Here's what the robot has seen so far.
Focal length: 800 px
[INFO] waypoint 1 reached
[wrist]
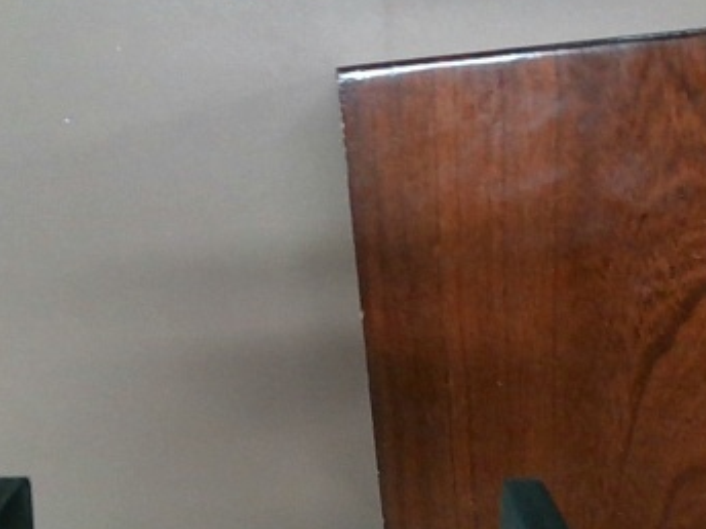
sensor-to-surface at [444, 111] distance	0.351 meters
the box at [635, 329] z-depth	0.374 meters
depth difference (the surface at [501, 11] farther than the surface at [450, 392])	0.161 meters
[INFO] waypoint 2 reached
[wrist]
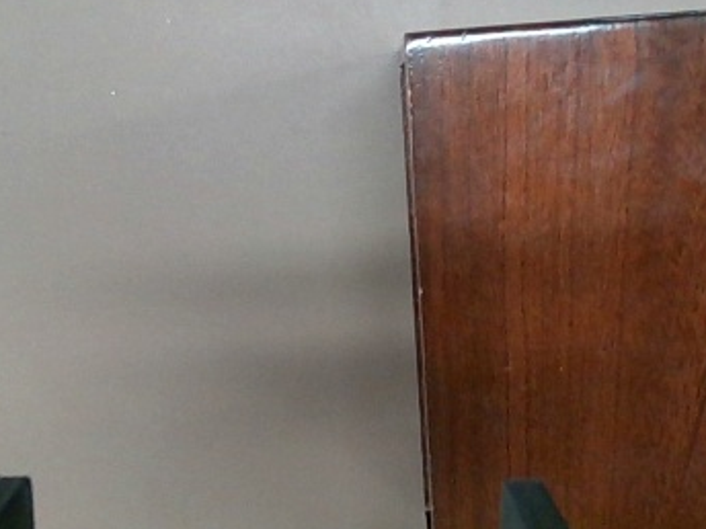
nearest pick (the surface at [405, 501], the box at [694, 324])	the box at [694, 324]
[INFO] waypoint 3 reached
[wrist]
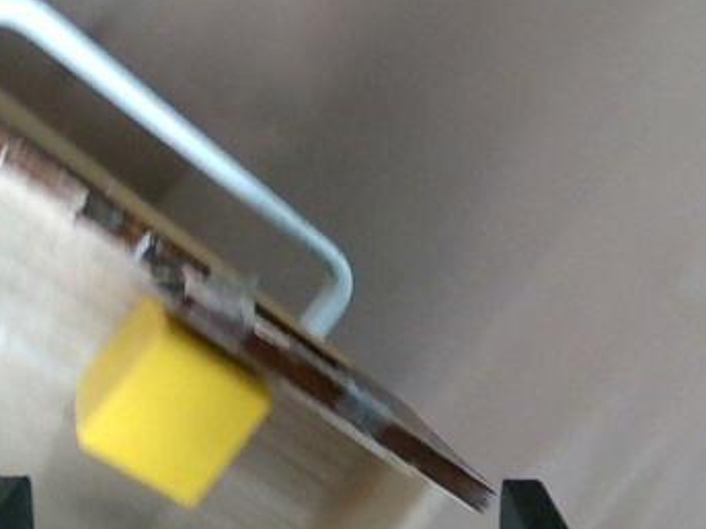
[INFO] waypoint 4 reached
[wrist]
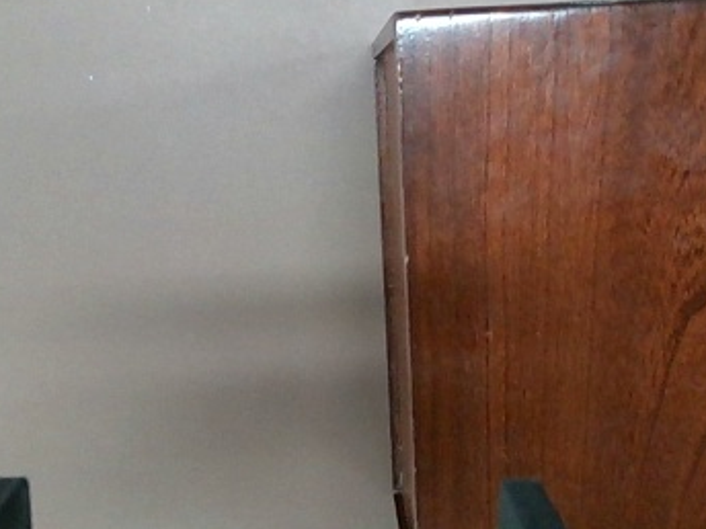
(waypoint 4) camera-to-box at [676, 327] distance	0.385 meters
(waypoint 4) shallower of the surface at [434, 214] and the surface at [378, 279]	the surface at [434, 214]
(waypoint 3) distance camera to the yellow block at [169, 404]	0.279 meters
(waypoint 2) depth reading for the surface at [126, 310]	0.584 meters
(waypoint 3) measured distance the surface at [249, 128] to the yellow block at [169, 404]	0.190 meters
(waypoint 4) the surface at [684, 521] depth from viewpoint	0.405 meters
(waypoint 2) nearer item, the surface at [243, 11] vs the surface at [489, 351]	the surface at [489, 351]
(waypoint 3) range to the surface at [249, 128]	0.423 meters
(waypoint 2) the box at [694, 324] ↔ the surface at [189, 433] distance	0.382 meters
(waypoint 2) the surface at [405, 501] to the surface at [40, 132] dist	0.383 meters
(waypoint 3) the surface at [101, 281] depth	0.326 meters
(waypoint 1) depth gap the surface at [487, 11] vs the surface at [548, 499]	0.398 meters
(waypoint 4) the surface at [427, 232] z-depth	0.371 meters
